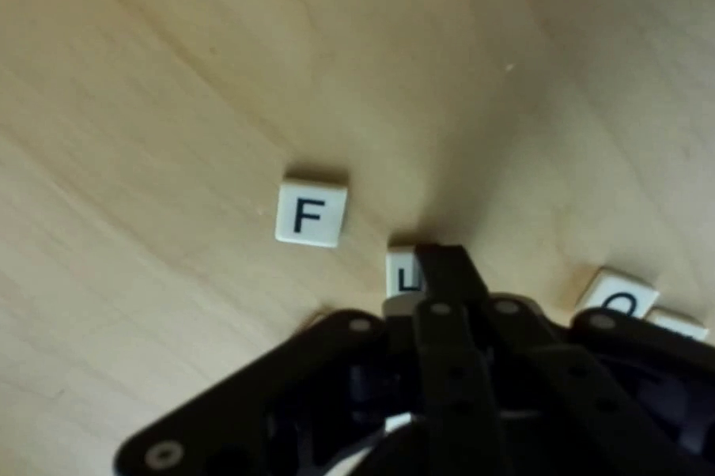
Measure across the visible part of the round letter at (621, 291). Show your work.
Physical span ≈ 2.2 cm
Edges: (586, 288), (658, 296)
Span in the image = √((658 - 586)² + (296 - 288)²) = 72 px
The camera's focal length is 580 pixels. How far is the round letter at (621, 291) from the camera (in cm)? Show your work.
Distance = focal length · physical span / span in the image = 580 · 2.2 / 72 = 17.7 cm
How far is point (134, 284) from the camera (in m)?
0.182
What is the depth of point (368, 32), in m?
0.147
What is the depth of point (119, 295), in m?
0.184
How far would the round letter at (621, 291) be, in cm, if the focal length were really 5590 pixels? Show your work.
Distance = focal length · physical span / span in the image = 5590 · 2.2 / 72 = 170.8 cm
